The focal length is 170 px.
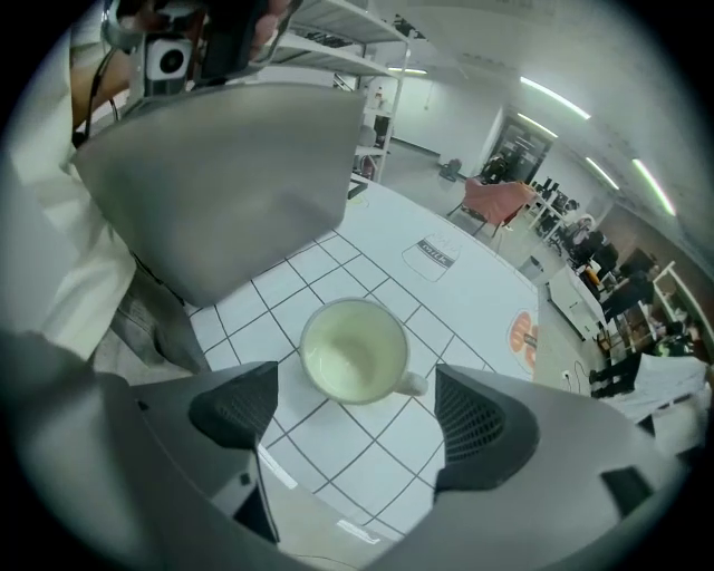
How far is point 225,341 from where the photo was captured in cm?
18.4

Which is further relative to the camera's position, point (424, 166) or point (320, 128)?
point (424, 166)

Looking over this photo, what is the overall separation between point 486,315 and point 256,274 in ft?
1.36

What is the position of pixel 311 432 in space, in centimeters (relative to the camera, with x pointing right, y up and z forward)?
(-4.8, -16.8, 14.6)

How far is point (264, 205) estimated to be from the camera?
0.18m

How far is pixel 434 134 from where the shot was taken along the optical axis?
3.66 m

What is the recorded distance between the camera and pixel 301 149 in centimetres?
17.0

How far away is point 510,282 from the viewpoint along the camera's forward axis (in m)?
0.32

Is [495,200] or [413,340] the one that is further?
[495,200]

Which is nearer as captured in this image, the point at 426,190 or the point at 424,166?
the point at 426,190

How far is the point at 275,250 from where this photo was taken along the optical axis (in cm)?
24.5

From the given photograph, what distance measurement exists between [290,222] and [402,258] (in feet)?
0.70

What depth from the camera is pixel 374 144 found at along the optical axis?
1634 millimetres

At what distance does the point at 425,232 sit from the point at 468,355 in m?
0.29

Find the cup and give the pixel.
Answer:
(351, 352)

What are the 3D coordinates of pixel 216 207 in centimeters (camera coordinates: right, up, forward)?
(-14.6, 7.8, 13.9)

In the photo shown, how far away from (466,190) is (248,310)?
262.6 centimetres

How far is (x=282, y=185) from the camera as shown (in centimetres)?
18.6
